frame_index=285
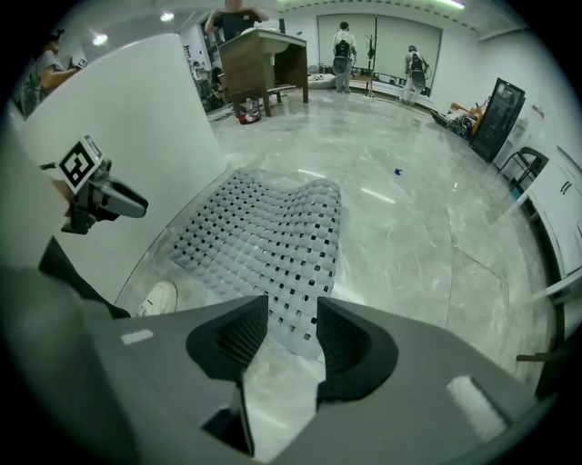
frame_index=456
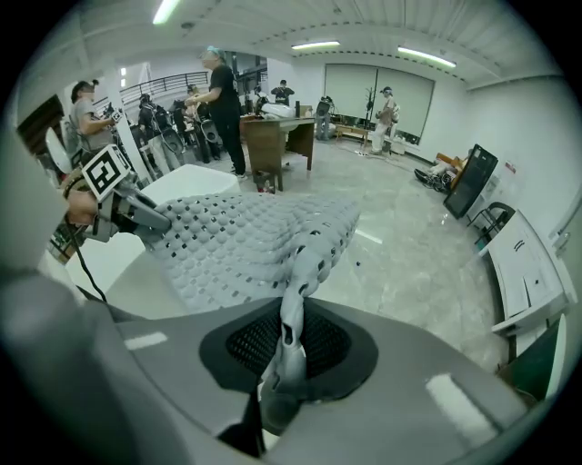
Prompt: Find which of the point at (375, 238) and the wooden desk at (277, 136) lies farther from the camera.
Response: wooden desk at (277, 136)

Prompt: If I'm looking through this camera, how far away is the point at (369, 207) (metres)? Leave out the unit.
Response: 1.303

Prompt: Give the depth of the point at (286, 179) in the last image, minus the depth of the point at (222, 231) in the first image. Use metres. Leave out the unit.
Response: 1.401

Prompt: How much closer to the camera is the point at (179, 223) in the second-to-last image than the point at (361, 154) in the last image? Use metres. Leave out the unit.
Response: 2.318

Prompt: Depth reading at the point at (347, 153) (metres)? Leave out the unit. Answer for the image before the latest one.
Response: 0.521

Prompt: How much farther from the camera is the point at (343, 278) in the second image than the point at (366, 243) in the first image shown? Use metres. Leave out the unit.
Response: 0.501

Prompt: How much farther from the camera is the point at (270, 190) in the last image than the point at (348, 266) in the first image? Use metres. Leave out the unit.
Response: 1.216

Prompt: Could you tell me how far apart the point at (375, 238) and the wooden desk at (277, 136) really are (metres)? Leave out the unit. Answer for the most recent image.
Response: 1.282

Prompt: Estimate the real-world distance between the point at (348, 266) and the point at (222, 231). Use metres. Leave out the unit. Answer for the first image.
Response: 0.324

